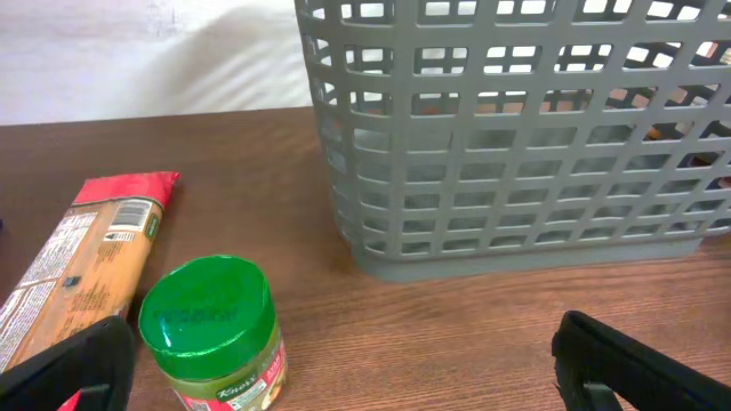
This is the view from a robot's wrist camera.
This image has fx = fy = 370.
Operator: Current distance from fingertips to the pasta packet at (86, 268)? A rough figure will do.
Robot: About 29 centimeters.
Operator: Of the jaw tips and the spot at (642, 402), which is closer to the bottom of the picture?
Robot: The spot at (642, 402).
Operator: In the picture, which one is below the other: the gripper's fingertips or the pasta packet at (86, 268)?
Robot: The gripper's fingertips.
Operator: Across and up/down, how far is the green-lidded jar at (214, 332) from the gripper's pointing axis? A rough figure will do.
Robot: 7 centimeters left, 6 centimeters down.
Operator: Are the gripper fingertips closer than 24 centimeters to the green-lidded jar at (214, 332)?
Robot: Yes.
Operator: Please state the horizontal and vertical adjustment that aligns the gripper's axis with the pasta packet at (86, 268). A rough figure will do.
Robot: 22 centimeters left, 10 centimeters down.
